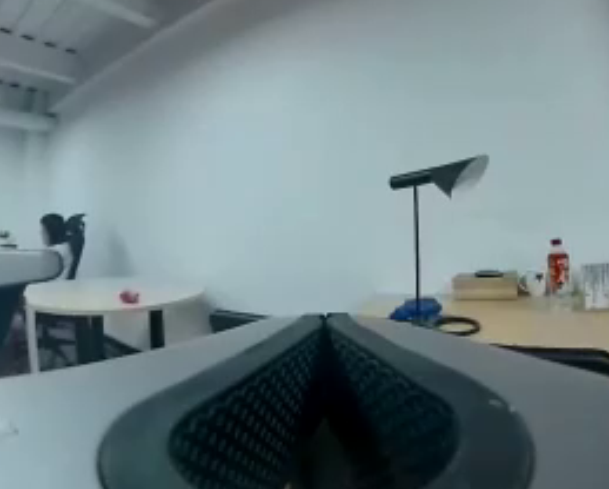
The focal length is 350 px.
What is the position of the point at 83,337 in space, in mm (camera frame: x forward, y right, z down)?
(1686, -1090, 509)

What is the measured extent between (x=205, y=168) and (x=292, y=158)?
0.711 meters

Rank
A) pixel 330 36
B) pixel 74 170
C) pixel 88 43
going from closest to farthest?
pixel 330 36, pixel 88 43, pixel 74 170

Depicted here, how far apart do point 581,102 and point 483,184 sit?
0.508m

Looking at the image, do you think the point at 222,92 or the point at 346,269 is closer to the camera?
the point at 346,269

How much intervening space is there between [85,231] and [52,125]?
6.343 feet

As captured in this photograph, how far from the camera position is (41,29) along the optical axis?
8.901ft

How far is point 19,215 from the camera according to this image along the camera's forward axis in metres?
4.293

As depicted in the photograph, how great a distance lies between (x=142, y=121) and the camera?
267.2 centimetres

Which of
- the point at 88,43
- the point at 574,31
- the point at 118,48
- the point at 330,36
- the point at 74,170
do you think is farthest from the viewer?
the point at 74,170

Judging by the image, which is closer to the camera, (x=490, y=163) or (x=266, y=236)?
(x=490, y=163)

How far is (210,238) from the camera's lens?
89.18 inches

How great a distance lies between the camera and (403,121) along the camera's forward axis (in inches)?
57.48

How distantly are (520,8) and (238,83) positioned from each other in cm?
161.9

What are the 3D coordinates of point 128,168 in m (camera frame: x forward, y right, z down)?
(2.834, -1.516, -0.589)

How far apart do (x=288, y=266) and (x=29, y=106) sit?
4839 millimetres

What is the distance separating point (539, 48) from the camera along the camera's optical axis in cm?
107.3

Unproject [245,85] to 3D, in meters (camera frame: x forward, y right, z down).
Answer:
(1.972, -0.370, -0.940)

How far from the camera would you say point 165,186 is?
2518 mm

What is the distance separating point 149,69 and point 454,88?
247.7 centimetres

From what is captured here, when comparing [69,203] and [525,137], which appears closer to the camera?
[525,137]

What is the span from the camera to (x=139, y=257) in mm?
2795

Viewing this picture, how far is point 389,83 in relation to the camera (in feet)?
4.812
